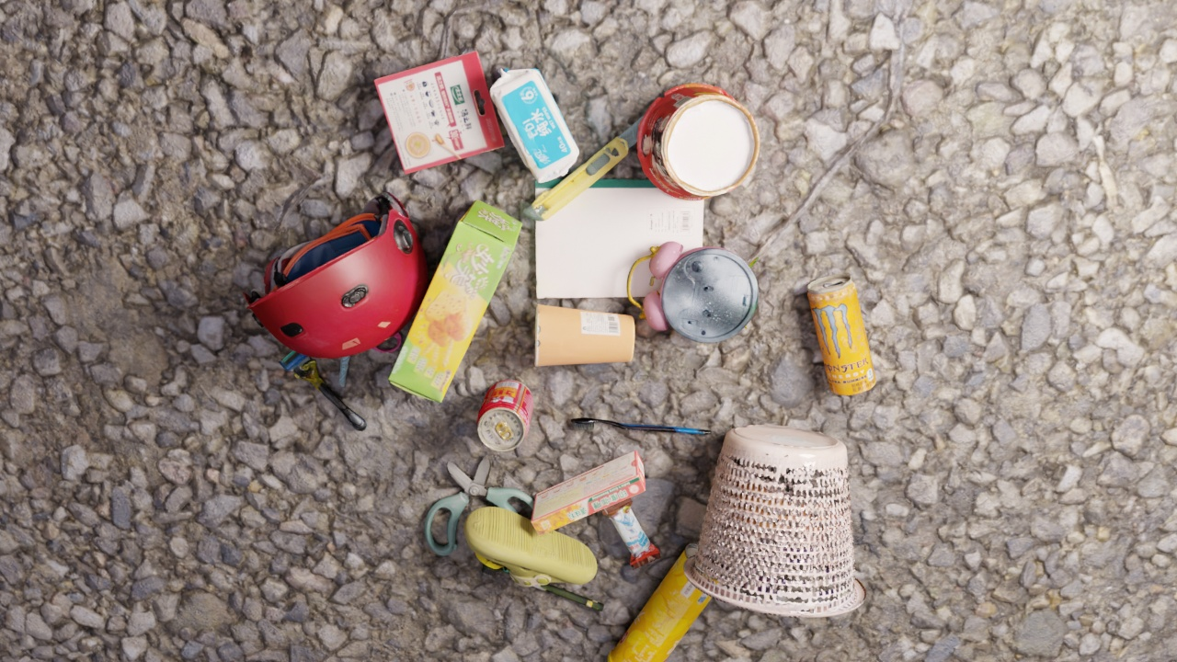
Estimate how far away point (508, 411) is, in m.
1.05
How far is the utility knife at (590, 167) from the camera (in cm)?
102.0
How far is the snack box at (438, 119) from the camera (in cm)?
99.5
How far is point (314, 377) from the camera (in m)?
1.11
